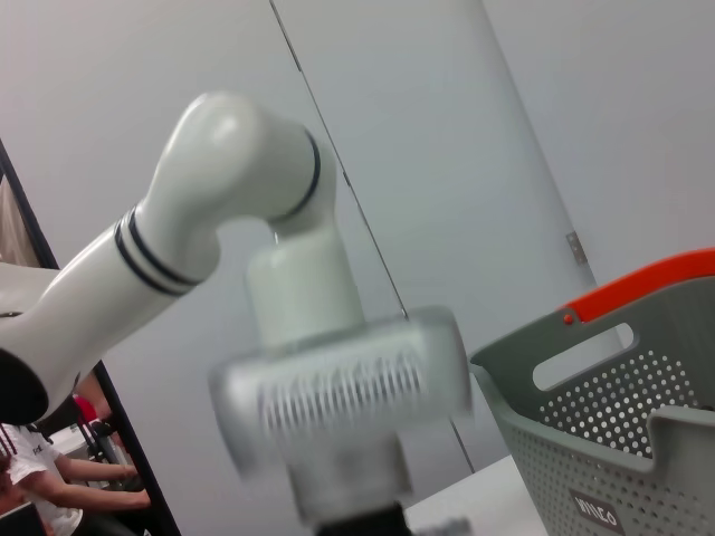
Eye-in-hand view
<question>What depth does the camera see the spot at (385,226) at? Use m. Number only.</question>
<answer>0.954</answer>
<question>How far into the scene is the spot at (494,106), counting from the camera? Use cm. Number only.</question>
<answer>94.7</answer>
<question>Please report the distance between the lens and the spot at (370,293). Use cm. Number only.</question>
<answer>95.8</answer>
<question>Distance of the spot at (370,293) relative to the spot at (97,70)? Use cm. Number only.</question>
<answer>48.6</answer>
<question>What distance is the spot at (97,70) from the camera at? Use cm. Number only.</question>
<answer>94.3</answer>
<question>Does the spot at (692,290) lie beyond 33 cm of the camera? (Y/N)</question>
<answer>Y</answer>
